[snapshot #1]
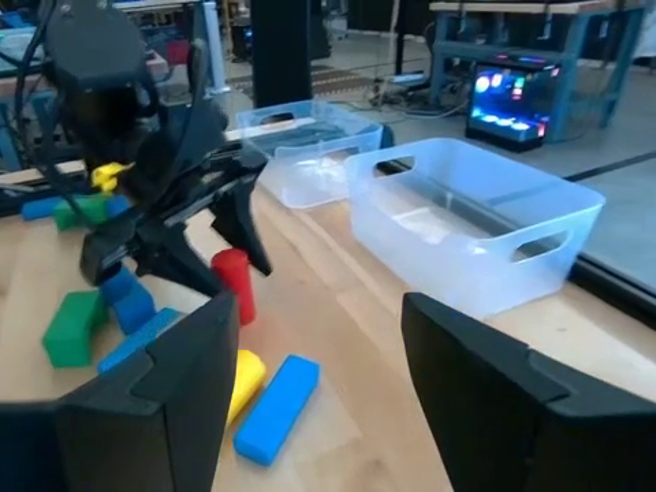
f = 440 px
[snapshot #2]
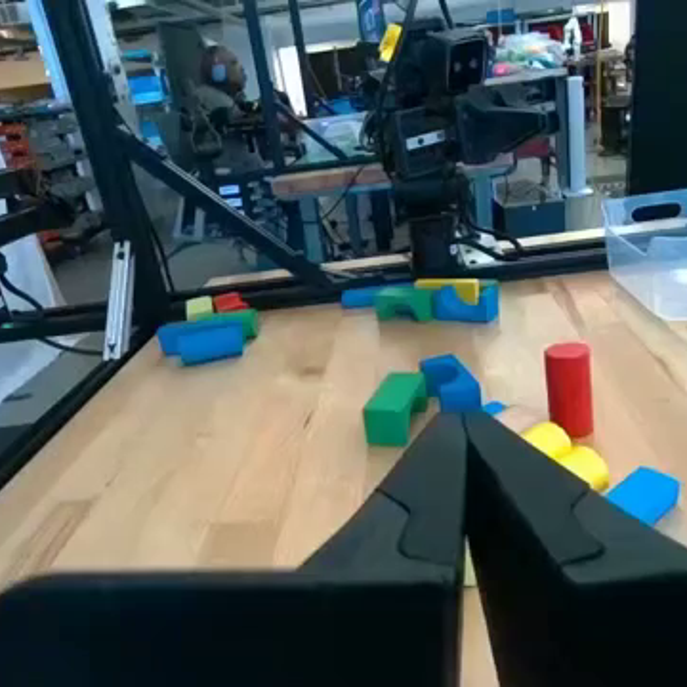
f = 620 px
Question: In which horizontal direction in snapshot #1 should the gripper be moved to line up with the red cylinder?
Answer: left

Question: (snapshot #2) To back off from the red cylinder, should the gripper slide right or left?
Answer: left

